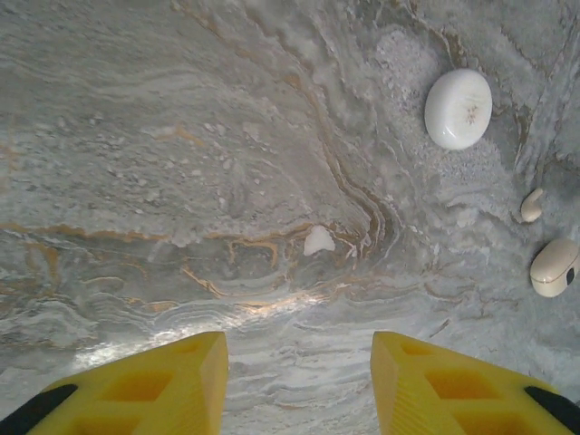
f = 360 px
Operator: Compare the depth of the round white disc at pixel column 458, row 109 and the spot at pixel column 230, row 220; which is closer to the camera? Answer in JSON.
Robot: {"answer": "spot at pixel column 230, row 220"}
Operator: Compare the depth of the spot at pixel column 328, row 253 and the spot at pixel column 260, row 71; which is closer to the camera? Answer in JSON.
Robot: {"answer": "spot at pixel column 260, row 71"}
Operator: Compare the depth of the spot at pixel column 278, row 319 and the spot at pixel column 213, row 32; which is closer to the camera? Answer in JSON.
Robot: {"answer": "spot at pixel column 213, row 32"}
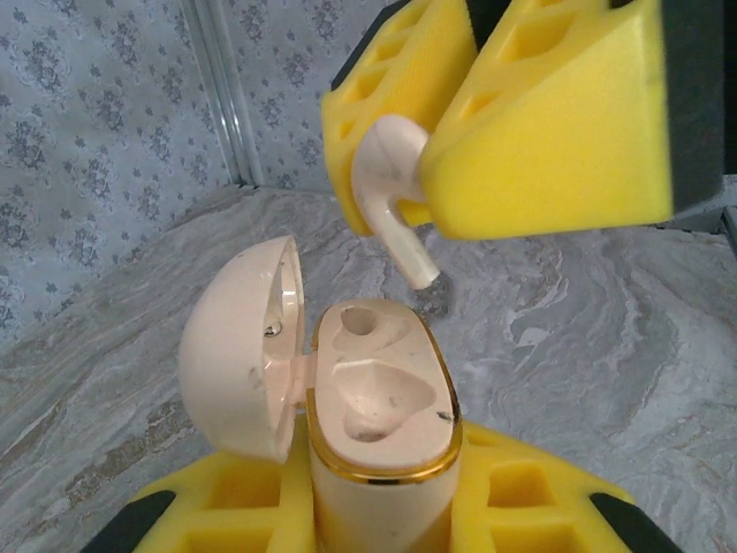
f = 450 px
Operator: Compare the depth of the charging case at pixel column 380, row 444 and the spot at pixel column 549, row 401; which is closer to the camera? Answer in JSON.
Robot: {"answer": "charging case at pixel column 380, row 444"}
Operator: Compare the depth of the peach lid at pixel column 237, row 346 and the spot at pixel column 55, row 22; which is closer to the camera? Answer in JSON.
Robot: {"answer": "peach lid at pixel column 237, row 346"}
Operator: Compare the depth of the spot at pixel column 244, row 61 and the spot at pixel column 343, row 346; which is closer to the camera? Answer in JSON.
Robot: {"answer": "spot at pixel column 343, row 346"}
